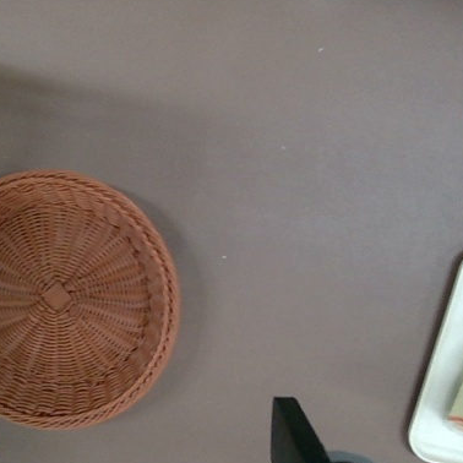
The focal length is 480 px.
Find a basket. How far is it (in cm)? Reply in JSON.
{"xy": [52, 283], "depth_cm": 56.1}
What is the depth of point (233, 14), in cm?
52.8
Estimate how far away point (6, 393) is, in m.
0.560
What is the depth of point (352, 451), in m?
0.575
